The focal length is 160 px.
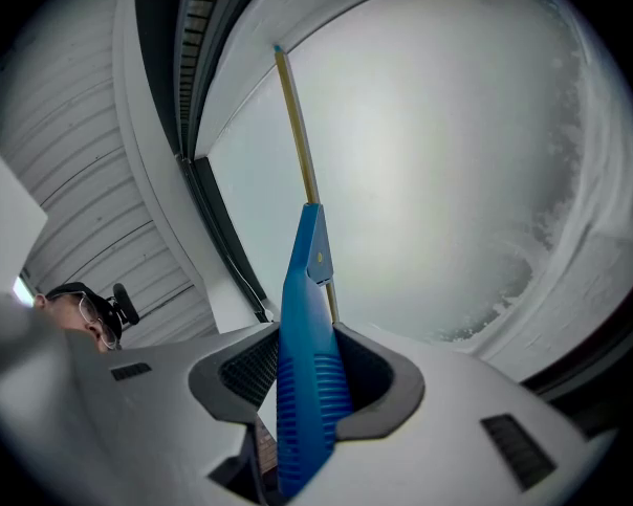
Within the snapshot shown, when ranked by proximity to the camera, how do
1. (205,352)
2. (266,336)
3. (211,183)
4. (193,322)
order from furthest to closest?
(193,322)
(211,183)
(266,336)
(205,352)

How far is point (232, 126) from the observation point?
0.228 metres

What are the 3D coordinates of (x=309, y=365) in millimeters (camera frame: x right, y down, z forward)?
(-3, 57, 70)

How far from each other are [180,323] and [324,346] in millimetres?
2234

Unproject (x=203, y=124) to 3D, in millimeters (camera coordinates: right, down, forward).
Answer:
(-184, -214, 181)

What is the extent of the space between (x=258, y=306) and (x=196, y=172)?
0.697 m

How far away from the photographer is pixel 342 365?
78 mm

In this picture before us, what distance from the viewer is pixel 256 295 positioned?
0.810 m

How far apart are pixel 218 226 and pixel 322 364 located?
2.119ft

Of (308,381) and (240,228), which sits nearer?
(308,381)

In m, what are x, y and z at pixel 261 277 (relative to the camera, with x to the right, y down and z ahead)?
(-0.258, 0.114, 0.713)

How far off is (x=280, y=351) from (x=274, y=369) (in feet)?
0.052

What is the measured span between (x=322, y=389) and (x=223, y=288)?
1.294m

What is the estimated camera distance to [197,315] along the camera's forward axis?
61.01 inches

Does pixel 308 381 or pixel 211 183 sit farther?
pixel 211 183

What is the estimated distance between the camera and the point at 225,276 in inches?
48.80

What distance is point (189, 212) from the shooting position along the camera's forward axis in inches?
39.07

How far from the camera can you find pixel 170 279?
124.9 centimetres

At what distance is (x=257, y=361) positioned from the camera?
0.068m

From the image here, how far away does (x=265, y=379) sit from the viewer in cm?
7.1

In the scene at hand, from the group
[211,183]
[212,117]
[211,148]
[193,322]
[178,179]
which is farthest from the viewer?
[193,322]

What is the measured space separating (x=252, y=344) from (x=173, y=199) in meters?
1.383
